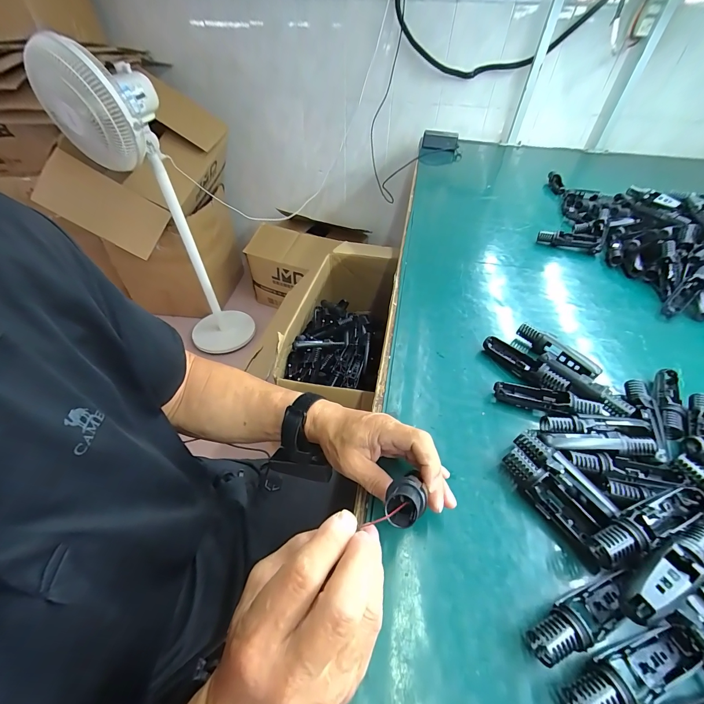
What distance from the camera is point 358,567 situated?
0.589 ft

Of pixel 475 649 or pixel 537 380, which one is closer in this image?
pixel 475 649

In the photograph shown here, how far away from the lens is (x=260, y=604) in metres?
0.172

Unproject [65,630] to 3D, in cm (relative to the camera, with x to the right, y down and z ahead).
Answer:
(-17.4, 16.9, 19.7)

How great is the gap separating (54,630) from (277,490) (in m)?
0.355

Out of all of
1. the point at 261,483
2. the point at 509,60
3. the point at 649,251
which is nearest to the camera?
the point at 261,483

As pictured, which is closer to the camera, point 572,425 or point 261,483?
point 572,425

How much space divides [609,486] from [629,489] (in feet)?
0.054

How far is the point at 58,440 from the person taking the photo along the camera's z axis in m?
0.203

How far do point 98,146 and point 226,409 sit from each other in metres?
1.014

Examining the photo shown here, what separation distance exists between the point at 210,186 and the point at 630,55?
66.06 inches

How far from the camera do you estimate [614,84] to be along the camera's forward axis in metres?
1.230

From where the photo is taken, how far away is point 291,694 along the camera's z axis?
156 mm

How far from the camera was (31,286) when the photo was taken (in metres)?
0.205

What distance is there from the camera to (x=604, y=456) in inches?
13.96

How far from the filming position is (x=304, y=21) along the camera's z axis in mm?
1408

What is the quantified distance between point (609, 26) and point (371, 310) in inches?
46.58

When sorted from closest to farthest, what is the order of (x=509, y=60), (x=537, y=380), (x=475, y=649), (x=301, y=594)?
(x=301, y=594) → (x=475, y=649) → (x=537, y=380) → (x=509, y=60)

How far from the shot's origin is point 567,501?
0.334 m

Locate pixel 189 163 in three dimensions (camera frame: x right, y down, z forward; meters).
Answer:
(-0.665, -0.772, 1.333)

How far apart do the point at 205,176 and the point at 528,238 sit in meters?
1.284

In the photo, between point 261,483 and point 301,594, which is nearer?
point 301,594

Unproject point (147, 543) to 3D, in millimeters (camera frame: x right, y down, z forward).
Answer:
(-166, 156, 265)
